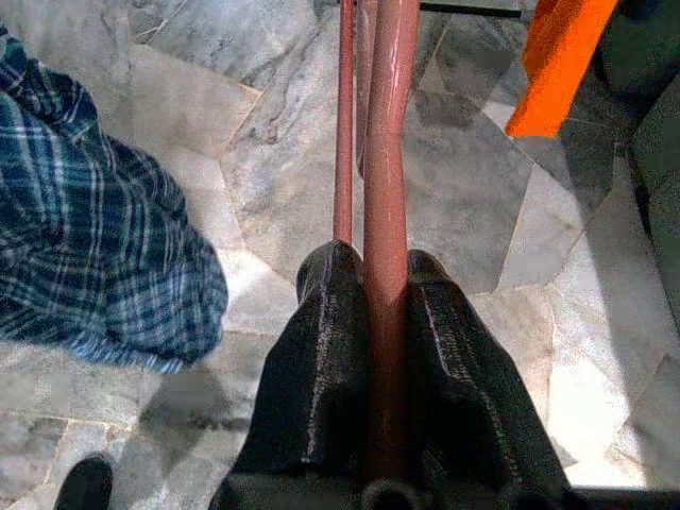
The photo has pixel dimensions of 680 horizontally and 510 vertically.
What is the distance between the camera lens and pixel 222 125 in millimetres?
908

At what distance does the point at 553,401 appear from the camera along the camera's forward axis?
2.475 feet

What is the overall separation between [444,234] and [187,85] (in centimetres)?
64.1

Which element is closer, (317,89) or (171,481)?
(171,481)

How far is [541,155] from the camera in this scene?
3.132 ft

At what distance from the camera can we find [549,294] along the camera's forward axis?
0.83 m

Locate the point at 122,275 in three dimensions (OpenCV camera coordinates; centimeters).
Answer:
(-12.8, 1.5, 25.5)

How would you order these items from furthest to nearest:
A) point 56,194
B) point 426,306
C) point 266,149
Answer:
point 266,149, point 56,194, point 426,306

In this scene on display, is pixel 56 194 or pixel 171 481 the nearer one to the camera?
pixel 56 194

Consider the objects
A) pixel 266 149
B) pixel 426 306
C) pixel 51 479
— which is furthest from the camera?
pixel 266 149

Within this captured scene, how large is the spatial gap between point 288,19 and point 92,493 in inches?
40.55

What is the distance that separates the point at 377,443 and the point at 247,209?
79.8 cm

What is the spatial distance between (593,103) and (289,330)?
120.1 centimetres

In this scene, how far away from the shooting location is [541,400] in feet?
2.47

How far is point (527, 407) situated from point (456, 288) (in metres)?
0.02

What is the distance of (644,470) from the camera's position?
0.72 m

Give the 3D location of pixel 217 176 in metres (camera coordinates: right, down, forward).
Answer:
(-0.243, -0.146, 0.859)

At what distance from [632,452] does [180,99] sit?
1094 mm

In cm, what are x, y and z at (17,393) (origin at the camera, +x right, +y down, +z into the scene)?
(-50.8, 22.7, 68.2)

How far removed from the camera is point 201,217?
2.698 feet

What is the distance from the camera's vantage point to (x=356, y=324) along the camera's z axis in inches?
2.67

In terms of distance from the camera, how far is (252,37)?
1.02 meters
